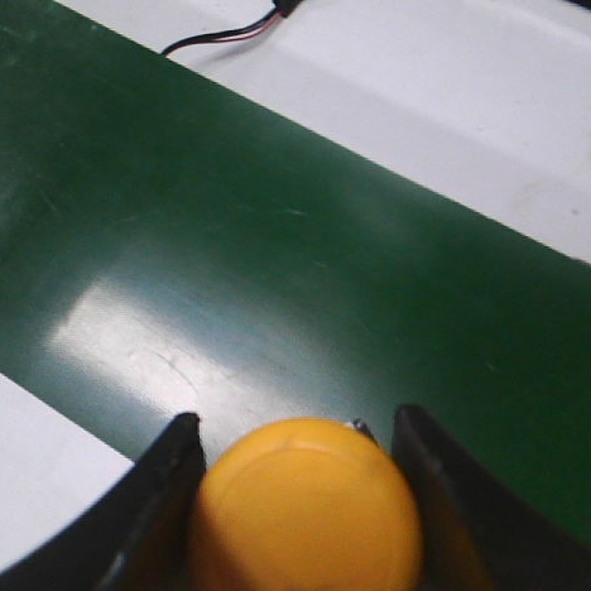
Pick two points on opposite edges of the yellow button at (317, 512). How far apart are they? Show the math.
Real span ≈ 3.4 cm
Edge pixels: (195, 512), (417, 512)
Span in the image = 417 - 195 = 222 px
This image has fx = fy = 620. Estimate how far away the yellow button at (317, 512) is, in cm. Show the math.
Depth = focal length × real span / span in the image = 620 × 3.4 / 222 = 9.5 cm
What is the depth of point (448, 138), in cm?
33.0
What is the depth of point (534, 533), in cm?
7.3
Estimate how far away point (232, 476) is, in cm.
9.6
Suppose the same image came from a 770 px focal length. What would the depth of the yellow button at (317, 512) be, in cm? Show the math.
Depth = focal length × real span / span in the image = 770 × 3.4 / 222 = 11.8 cm
